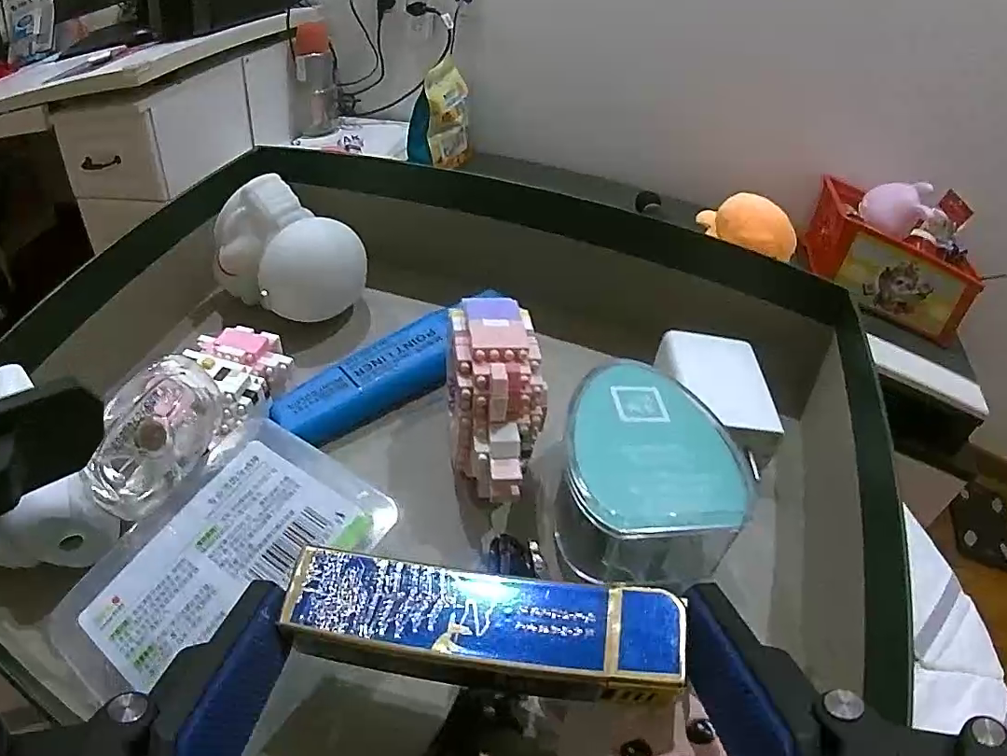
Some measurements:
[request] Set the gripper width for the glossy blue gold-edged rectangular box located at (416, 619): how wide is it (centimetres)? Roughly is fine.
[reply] Around 2 centimetres, I'd say.
